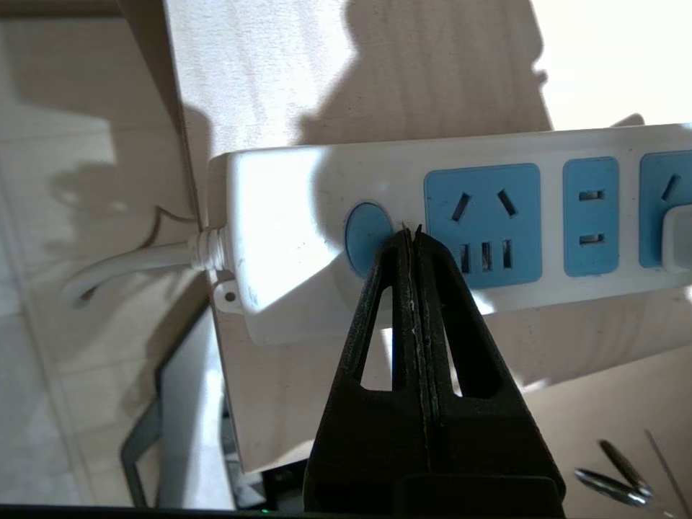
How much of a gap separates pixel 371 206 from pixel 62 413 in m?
0.945

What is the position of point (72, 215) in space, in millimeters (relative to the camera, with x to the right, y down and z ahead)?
(-464, -74, 815)

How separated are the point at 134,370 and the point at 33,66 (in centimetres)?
53.4

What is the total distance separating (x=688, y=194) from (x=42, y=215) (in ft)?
2.968

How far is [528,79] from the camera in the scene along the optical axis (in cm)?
15.6

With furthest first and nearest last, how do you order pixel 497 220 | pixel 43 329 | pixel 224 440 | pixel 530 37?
1. pixel 43 329
2. pixel 224 440
3. pixel 530 37
4. pixel 497 220

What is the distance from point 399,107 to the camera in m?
0.147

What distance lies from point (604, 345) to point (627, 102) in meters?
0.097

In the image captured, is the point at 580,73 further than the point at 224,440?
No

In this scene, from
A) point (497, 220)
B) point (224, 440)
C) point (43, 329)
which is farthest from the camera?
point (43, 329)

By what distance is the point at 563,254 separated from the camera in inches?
5.34

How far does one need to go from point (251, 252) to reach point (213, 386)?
0.597m

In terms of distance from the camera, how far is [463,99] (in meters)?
0.151

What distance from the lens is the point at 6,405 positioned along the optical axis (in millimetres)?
833

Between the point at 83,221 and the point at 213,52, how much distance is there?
0.807 m

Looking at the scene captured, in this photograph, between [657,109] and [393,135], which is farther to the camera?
[657,109]

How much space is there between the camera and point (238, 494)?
733 mm

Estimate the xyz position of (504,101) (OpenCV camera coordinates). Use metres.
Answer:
(0.053, -0.053, 0.155)

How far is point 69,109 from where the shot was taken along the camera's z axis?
2.575 ft

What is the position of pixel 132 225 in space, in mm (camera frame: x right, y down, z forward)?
(-375, -61, 844)

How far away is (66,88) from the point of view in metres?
0.778

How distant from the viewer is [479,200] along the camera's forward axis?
13.0 centimetres

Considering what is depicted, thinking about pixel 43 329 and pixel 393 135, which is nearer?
pixel 393 135
